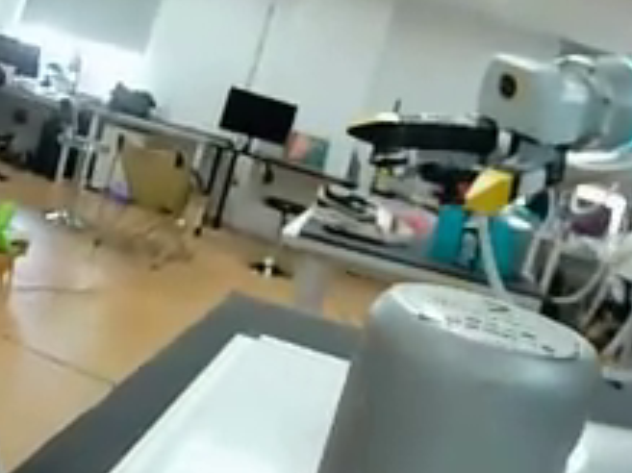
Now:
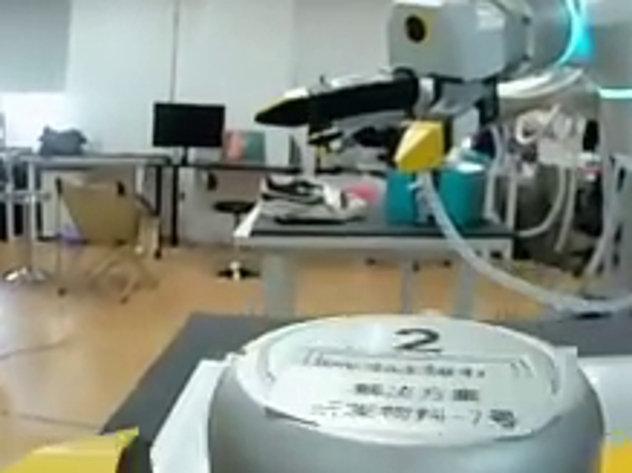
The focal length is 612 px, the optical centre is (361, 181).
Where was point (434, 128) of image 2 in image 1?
[503, 178]
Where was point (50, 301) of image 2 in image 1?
[83, 249]
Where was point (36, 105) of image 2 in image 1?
[114, 59]
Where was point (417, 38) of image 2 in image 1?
[506, 95]
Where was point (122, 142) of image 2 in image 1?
[190, 116]
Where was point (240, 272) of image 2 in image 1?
[273, 269]
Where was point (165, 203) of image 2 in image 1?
[218, 185]
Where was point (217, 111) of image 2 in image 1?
[289, 109]
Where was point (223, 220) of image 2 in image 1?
[270, 215]
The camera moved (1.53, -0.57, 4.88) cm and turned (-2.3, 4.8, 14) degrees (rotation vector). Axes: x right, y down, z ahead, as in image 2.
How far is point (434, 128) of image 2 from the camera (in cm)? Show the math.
Match in image 1: (503, 178)
Lens distortion: small
With the camera's turn undone = (503, 178) rotated by (2.3, -4.8, -14) degrees = (443, 126)
Parallax in x = 443 - 434 = 9 px, too small to triangulate
Depth by eye: about 40.0 cm
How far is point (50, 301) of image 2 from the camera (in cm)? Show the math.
Match in image 1: (83, 249)
Lens distortion: too large to triangulate
Depth by eye: about 316.7 cm
